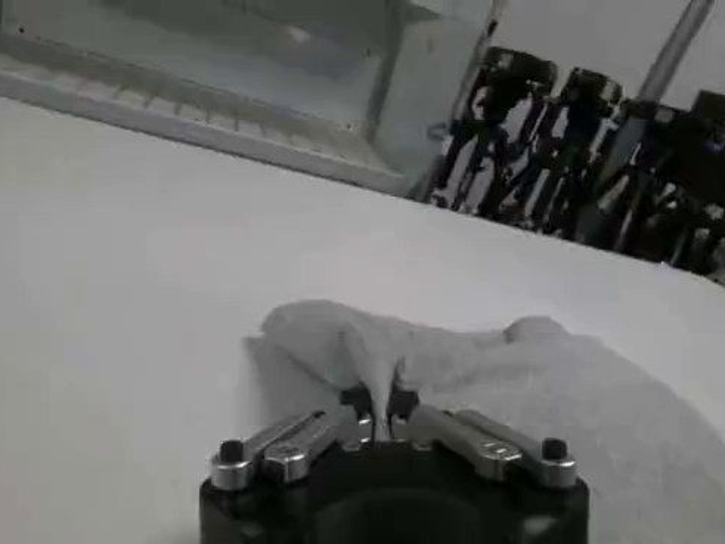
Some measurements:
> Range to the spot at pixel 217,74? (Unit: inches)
Roughly 48 inches from the viewpoint.
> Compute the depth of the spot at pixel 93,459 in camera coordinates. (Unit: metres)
Approximately 0.19 metres.
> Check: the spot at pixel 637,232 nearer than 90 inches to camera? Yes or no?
yes
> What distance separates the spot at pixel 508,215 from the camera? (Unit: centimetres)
Estimated at 132 centimetres.
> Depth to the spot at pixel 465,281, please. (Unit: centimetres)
48 centimetres, roughly.
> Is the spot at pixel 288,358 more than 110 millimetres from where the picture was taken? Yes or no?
yes
